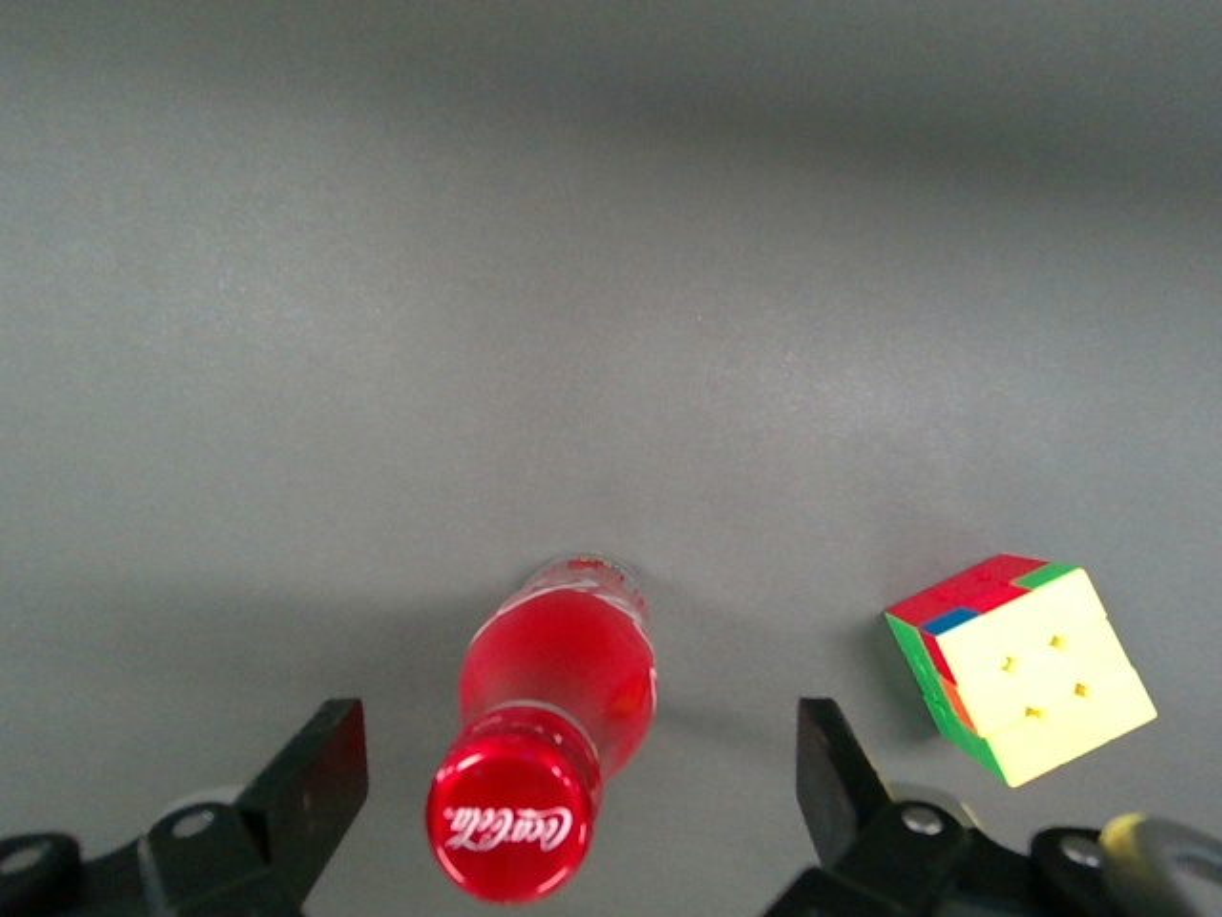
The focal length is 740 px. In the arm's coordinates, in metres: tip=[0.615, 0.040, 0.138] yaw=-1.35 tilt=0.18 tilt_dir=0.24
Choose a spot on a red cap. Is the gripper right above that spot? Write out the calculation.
Red cap: pixel (503, 828)
Spot straight below the gripper: (574, 711)
Error right in the picture: about -0.009 m
Error up in the picture: about -0.008 m
Picture right, in the arm's axes = (cos(yaw), sin(yaw)) = (cos(-1.35), sin(-1.35)) = (0.219, -0.976)
Picture up, in the arm's axes = (-sin(yaw), cos(yaw)) = (0.976, 0.219)
Move = error right * picture right + error up * picture up = -0.009 * (0.219, -0.976) + (-0.008) * (0.976, 0.219) = (-0.010, 0.007) m
New position = tip + move = (0.615, 0.040) + (-0.010, 0.007) = (0.605, 0.047) m
Length of the move = sqrt((-0.010)^2 + 0.007^2) = 0.012 m
Lined up (within 0.02 m)? 0.012 < 0.02, so yes
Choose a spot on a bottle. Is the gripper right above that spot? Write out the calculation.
Bottle: pixel (543, 725)
Spot straight below the gripper: (574, 711)
Error right in the picture: about -0.003 m
Error up in the picture: about 0.005 m
Picture right, in the arm's axes = (cos(yaw), sin(yaw)) = (cos(-1.35), sin(-1.35)) = (0.219, -0.976)
Picture up, in the arm's axes = (-sin(yaw), cos(yaw)) = (0.976, 0.219)
Move = error right * picture right + error up * picture up = -0.003 * (0.219, -0.976) + 0.005 * (0.976, 0.219) = (0.004, 0.004) m
New position = tip + move = (0.615, 0.040) + (0.004, 0.004) = (0.619, 0.044) m
Length of the move = sqrt(0.004^2 + 0.004^2) = 0.006 m
Lined up (within 0.02 m)? 0.006 < 0.02, so yes
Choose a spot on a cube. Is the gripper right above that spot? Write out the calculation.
Cube: pixel (1024, 667)
Spot straight below the gripper: (574, 711)
Error right in the picture: about 0.143 m
Error up in the picture: about -0.016 m (measured in the arm's xy plane; from this camera angle, the point appears above the landing spot)
Picture right, in the arm's axes = (cos(yaw), sin(yaw)) = (cos(-1.35), sin(-1.35)) = (0.219, -0.976)
Picture up, in the arm's axes = (-sin(yaw), cos(yaw)) = (0.976, 0.219)
Move = error right * picture right + error up * picture up = 0.143 * (0.219, -0.976) + (-0.016) * (0.976, 0.219) = (0.016, -0.143) m
New position = tip + move = (0.615, 0.040) + (0.016, -0.143) = (0.631, -0.103) m
Length of the move = sqrt(0.016^2 + (-0.143)^2) = 0.144 m
Lined up (within 0.02 m)? 0.144 >= 0.02, so no
